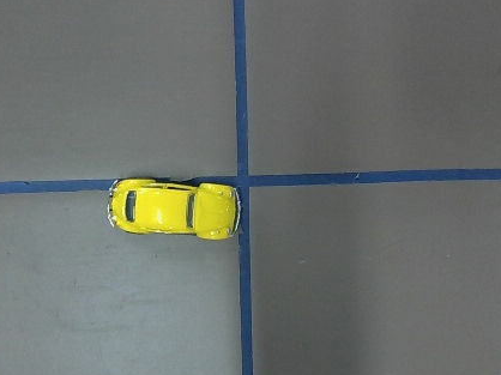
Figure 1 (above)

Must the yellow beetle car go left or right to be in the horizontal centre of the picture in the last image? right
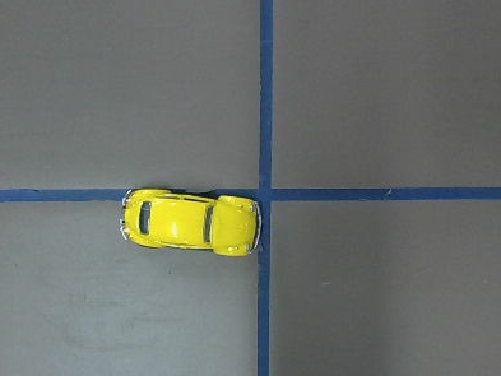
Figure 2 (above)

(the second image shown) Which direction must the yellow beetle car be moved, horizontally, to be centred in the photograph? right
